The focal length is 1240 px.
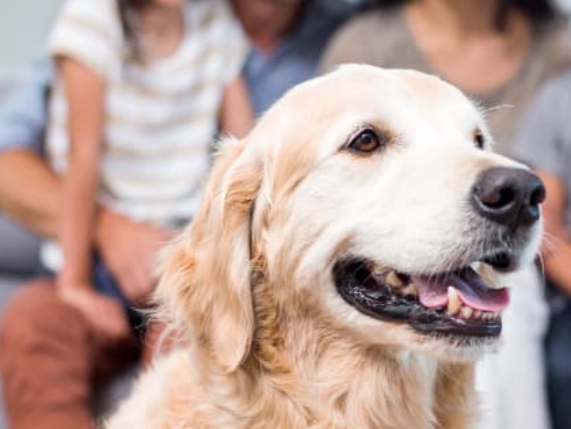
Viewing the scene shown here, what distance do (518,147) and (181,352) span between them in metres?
1.13

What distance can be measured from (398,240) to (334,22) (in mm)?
1500

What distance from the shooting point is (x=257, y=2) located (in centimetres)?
262

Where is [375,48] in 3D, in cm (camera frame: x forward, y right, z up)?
(242, 18, 33)

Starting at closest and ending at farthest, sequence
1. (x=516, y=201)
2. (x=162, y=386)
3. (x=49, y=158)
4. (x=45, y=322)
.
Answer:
(x=516, y=201)
(x=162, y=386)
(x=45, y=322)
(x=49, y=158)

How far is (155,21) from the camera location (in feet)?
8.13

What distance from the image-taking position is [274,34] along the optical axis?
2.61 metres

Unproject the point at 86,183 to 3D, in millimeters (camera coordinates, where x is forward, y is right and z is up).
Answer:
(2292, -358, 55)

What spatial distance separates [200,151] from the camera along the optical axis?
2415 millimetres

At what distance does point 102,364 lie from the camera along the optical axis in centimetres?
219

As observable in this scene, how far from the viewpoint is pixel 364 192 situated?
4.10ft

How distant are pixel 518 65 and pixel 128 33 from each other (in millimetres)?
767

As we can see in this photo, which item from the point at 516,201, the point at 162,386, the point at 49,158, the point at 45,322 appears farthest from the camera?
the point at 49,158

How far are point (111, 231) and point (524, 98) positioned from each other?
84 cm

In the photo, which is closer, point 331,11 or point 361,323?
point 361,323

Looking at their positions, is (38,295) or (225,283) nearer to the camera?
(225,283)

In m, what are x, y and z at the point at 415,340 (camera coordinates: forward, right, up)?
(1.21, 0.13, -0.12)

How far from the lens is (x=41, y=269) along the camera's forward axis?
2.80 metres

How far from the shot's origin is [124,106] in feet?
7.83

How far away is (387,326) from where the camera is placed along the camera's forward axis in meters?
1.23

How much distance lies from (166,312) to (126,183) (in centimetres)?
109

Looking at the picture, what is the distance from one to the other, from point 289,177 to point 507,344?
95 cm
